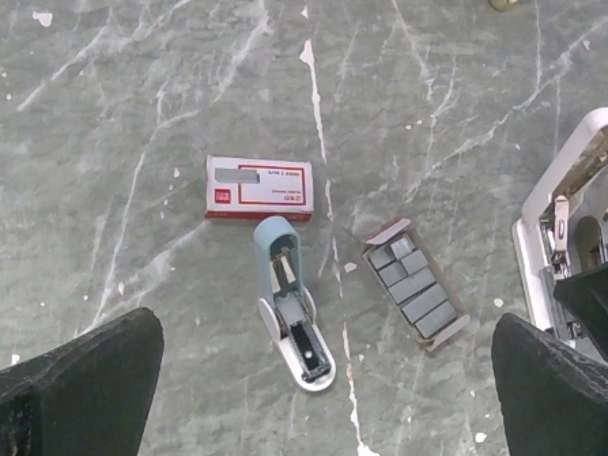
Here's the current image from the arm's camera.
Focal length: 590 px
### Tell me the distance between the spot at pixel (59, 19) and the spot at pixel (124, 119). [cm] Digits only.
8.3

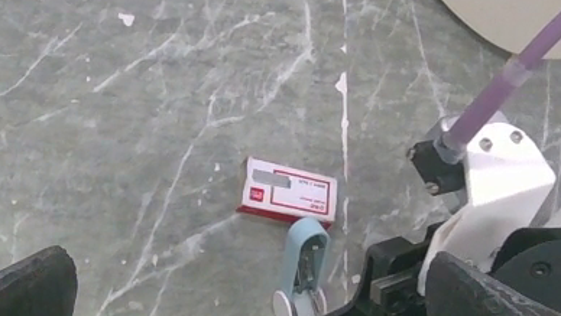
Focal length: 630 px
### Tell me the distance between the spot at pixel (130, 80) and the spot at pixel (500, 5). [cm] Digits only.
31.7

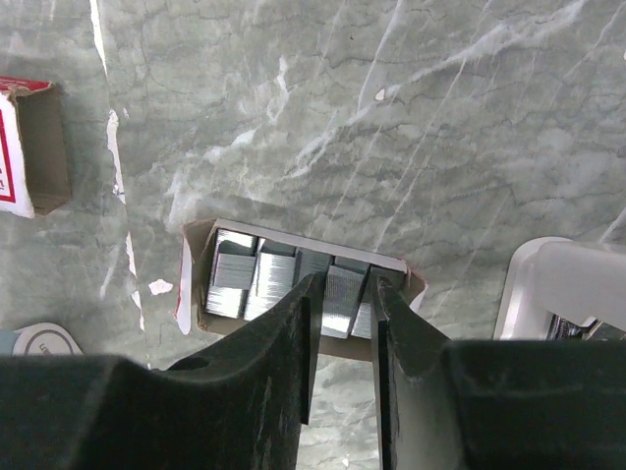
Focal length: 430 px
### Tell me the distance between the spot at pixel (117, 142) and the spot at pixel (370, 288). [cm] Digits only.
9.5

